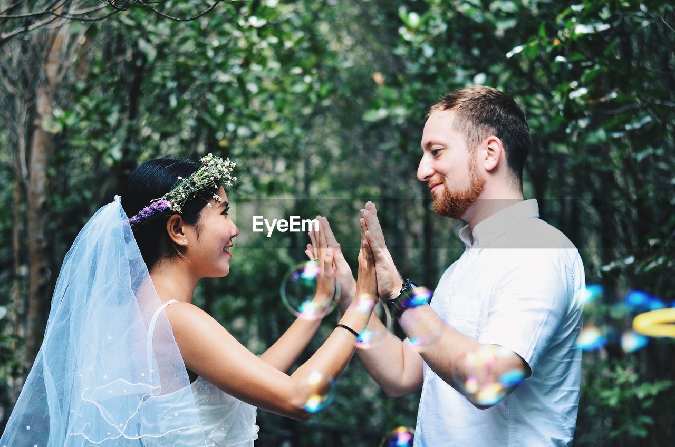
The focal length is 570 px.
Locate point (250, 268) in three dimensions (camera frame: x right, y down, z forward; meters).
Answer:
(-1.39, 0.71, 9.06)

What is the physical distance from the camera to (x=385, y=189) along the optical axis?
8617 millimetres

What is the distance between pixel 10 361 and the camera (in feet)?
11.3

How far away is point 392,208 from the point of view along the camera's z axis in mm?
8711

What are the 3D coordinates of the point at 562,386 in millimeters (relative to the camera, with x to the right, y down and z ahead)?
(775, 561, 1954)

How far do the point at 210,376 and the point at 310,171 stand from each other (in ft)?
24.5

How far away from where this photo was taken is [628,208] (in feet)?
14.4

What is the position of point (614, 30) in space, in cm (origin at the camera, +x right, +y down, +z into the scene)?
(152, -107, 313)

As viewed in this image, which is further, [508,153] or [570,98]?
[570,98]

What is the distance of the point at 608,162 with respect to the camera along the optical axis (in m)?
3.82

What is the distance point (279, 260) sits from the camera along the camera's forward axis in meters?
8.70

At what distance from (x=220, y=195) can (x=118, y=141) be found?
1813mm

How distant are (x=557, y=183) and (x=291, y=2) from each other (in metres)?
3.24

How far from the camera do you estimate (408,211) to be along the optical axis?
8.75 metres

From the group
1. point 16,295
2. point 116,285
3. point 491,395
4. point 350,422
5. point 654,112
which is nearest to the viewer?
point 491,395

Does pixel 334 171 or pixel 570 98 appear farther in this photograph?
pixel 334 171

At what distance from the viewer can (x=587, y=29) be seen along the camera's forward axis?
8.79ft

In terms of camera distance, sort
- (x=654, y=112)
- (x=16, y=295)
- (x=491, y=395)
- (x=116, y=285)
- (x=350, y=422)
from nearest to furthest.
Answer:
1. (x=491, y=395)
2. (x=116, y=285)
3. (x=654, y=112)
4. (x=16, y=295)
5. (x=350, y=422)

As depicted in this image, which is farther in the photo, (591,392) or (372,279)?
(591,392)

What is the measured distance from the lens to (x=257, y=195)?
7168 mm

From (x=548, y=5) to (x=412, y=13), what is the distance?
39.1 inches

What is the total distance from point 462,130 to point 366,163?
21.8 feet

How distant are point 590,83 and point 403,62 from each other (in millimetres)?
4276
